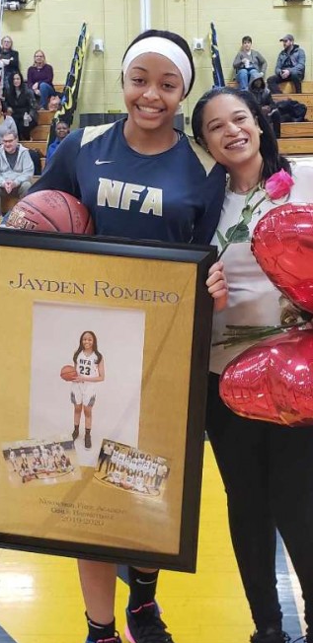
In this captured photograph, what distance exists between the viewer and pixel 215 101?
155cm

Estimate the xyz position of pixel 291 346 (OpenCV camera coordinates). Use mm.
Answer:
(246, 45, 1388)

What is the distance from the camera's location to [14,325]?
1542 mm

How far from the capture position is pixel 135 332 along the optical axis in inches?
58.6

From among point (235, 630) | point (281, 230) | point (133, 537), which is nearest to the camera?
point (281, 230)

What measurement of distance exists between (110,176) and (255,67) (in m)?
9.64

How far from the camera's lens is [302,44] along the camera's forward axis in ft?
37.0

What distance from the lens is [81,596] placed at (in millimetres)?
2240

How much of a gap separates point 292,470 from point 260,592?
36cm

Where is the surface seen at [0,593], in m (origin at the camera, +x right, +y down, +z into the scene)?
(-0.44, 0.77, 2.23)

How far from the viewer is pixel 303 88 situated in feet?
36.4

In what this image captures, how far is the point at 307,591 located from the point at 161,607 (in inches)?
20.7

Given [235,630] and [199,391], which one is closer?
[199,391]

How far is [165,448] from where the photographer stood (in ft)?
5.02

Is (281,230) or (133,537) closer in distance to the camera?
(281,230)

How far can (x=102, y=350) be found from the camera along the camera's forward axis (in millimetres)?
1510

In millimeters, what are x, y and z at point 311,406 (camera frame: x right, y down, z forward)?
(271, 149, 1336)

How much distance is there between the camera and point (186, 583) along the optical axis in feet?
7.50

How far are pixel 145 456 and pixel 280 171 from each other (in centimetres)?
64

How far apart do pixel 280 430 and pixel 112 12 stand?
10738mm

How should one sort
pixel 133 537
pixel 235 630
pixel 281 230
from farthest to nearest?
1. pixel 235 630
2. pixel 133 537
3. pixel 281 230

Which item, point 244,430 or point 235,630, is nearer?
point 244,430

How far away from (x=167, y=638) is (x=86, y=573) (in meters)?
0.36
